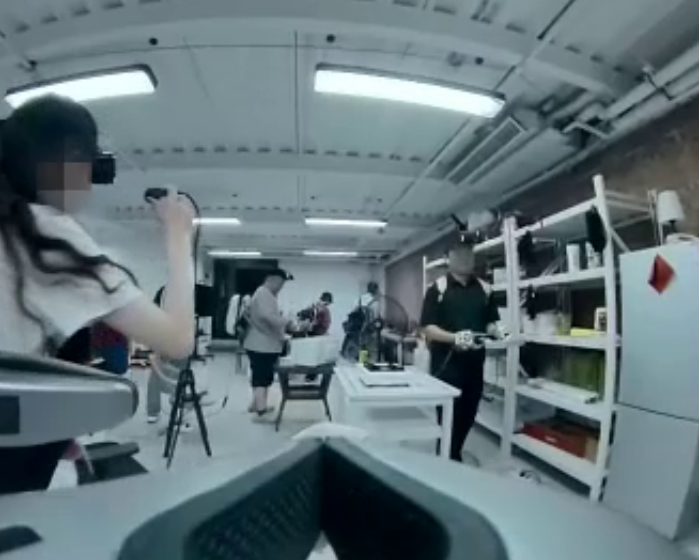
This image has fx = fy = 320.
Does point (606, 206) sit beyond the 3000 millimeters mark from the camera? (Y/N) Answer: N.
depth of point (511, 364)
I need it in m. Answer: Approx. 2.519 meters.
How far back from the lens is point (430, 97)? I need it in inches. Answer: Approx. 73.0 inches.
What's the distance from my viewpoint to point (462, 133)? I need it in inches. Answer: Approx. 107.2 inches.
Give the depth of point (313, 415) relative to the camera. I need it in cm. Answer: Approx. 345.7 centimeters.
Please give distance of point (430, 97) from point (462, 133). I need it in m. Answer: Approx. 1.028 meters.
